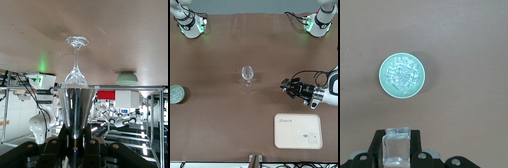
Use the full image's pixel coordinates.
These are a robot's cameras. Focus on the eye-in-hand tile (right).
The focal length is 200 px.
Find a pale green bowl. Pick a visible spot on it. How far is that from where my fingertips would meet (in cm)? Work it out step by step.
Where the fingertips would meet: pixel (397, 140), depth ≈ 16.4 cm
Pale green bowl: pixel (401, 75), depth ≈ 60.7 cm
Ahead = object depth - fingertip depth = 60.7 - 16.4 = 44.3 cm
Right of the fingertips ≈ -1.6 cm
Down from the fingertips ≈ -4.0 cm
Total distance = sqrt(ahead^2 + right^2 + down^2) = sqrt(44.3^2 + (-1.6)^2 + (-4.0)^2) = 44.5 cm
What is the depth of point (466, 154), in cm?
65.6
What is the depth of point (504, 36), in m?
0.609
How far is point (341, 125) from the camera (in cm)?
65.6
